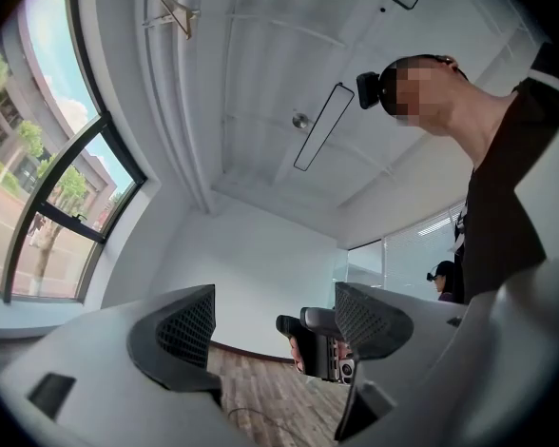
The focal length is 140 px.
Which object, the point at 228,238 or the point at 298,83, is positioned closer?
the point at 298,83

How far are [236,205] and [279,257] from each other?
1147 millimetres

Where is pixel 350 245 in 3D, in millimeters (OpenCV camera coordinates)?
(1391, 447, 2674)

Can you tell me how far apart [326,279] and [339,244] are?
2.460 ft

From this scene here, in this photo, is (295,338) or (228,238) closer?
(295,338)

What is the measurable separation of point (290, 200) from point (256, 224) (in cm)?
90.9

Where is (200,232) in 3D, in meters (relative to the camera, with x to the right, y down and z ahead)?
(-1.260, 0.152, 2.121)

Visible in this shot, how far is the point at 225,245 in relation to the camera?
216.9 centimetres

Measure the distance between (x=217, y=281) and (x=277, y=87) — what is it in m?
2.743

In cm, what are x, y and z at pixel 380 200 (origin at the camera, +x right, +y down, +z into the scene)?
(175.8, -39.0, 219.7)

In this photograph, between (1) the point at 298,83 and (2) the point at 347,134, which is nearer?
(1) the point at 298,83

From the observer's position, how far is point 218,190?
2.545m

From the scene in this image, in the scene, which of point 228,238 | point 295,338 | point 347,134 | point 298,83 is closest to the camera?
point 295,338

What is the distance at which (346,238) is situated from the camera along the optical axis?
2.860 meters

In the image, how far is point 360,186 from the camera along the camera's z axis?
2.432m

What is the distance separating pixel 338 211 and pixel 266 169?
1.816 metres

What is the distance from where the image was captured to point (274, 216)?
101.21 inches

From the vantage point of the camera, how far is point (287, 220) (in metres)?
2.629

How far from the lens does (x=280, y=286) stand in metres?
2.196

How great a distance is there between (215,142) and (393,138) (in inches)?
100.19

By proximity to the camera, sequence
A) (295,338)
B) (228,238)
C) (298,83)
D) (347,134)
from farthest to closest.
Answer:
(228,238), (347,134), (298,83), (295,338)

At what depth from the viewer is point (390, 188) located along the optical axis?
202.2 centimetres

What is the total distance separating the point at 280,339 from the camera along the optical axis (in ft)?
6.315
